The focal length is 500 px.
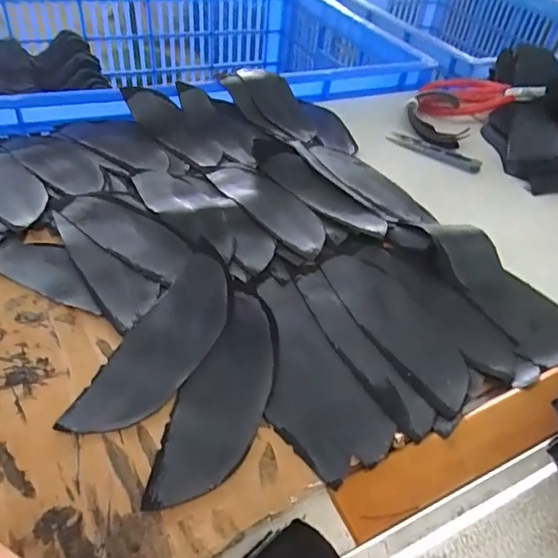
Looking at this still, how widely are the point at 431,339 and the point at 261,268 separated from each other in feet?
0.41

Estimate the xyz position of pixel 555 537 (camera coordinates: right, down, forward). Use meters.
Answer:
(0.121, 0.113, 0.220)

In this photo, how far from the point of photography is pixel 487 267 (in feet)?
1.22

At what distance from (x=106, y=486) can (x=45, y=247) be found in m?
0.19

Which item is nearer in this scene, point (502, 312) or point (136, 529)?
point (136, 529)

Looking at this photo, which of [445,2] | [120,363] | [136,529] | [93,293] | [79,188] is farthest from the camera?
[445,2]

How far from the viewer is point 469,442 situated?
26.5 centimetres

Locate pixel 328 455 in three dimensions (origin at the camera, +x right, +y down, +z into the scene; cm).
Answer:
(2.6, 9.2, 26.2)

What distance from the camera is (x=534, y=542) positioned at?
220mm

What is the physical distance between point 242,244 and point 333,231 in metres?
0.07

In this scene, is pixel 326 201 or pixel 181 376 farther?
pixel 326 201

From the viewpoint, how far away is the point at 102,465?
0.25 metres

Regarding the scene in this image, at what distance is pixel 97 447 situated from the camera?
0.25 m

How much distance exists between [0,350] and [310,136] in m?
0.35

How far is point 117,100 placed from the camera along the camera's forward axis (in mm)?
499

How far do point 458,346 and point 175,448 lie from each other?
18.3 cm

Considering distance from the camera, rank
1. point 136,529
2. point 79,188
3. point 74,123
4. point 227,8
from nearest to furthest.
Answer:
point 136,529 → point 79,188 → point 74,123 → point 227,8

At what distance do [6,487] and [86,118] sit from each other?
1.269 feet

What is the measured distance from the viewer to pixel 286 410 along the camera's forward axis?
27.7cm

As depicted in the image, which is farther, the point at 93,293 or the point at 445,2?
the point at 445,2

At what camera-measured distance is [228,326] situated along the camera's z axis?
0.31 m

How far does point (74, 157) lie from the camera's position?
0.44 meters

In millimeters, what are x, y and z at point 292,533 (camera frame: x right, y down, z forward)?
(6, 113, 223)
